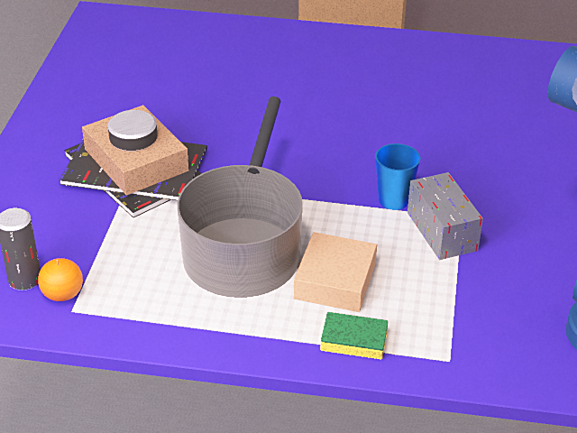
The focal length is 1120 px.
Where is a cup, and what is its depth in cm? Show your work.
Pixel: (396, 174)
Edge pixels: (397, 143), (397, 209)
Span in pixels = 209 - 143 = 66 px
Real span ≈ 11.4 cm
Depth = focal length · real span / span in pixels = 1120 · 11.4 / 66 = 193.5 cm
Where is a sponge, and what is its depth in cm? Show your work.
Pixel: (354, 335)
Edge pixels: (323, 330), (385, 340)
Span in pixels = √((385 - 323)² + (340 - 330)²) = 63 px
Real span ≈ 9.5 cm
Depth = focal length · real span / span in pixels = 1120 · 9.5 / 63 = 168.9 cm
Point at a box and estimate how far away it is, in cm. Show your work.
Pixel: (335, 271)
Edge pixels: (300, 264), (369, 278)
Span in pixels = √((369 - 300)² + (278 - 264)²) = 70 px
Real span ≈ 11.1 cm
Depth = focal length · real span / span in pixels = 1120 · 11.1 / 70 = 177.6 cm
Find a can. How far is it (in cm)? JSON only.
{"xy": [19, 249], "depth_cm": 173.3}
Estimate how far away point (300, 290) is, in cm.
176.4
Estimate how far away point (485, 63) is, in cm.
232.0
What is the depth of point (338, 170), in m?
2.039
